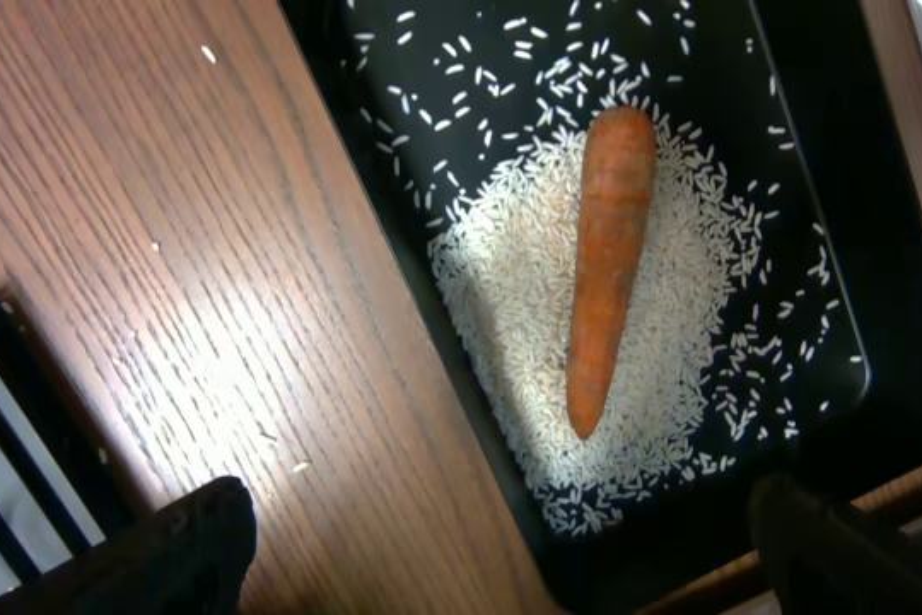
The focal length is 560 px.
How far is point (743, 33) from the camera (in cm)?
22.8
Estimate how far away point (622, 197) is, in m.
0.20
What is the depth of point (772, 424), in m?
0.25
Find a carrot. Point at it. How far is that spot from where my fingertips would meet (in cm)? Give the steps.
Where the fingertips would meet: at (494, 504), depth: about 9.5 cm
Carrot: at (618, 161), depth: about 20.0 cm
Ahead = object depth - fingertip depth = 20.0 - 9.5 = 10.5 cm
Right of the fingertips: about 4.4 cm
Down from the fingertips: about -8.7 cm
Straight-line distance = sqrt(ahead^2 + right^2 + down^2) = sqrt(10.5^2 + 4.4^2 + (-8.7)^2) = 14.3 cm
